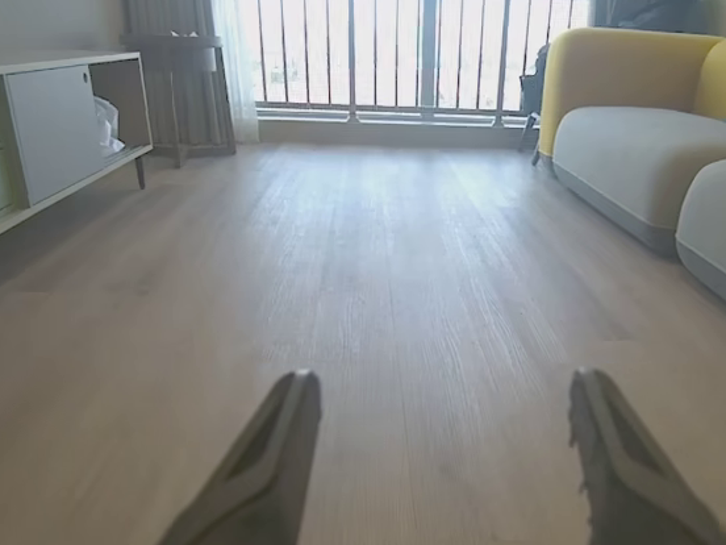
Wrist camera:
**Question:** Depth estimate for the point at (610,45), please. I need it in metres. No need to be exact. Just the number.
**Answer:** 2.59

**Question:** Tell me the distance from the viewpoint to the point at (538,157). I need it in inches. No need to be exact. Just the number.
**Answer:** 122

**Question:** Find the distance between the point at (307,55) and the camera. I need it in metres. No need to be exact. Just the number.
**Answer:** 3.53

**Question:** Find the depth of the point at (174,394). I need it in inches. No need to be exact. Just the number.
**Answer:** 47

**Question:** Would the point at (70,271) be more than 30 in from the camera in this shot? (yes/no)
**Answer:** Yes.

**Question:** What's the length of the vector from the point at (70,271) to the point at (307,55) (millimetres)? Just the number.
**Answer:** 2146

